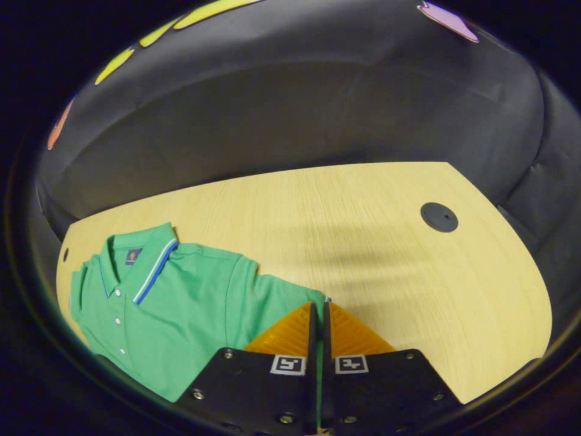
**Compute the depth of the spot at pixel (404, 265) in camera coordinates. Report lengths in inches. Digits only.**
6

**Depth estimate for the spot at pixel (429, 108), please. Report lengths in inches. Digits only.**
8

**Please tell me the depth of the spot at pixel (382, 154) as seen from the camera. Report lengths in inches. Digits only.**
11

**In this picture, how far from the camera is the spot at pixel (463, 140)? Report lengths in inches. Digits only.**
9

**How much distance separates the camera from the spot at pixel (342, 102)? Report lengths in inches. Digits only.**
8

